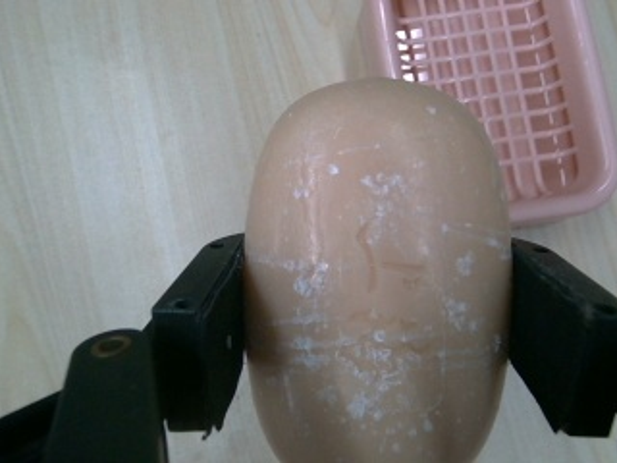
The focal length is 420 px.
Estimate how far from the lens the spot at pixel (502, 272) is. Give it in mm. Roughly 79 mm.
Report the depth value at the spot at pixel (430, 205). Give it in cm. 7.2 cm, roughly.
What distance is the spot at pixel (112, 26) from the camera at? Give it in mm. About 203 mm.
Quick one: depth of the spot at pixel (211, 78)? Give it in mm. Roughly 198 mm from the viewpoint.
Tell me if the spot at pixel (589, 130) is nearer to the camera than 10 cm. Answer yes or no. No.
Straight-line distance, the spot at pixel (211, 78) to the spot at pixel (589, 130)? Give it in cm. 16.4 cm or so.
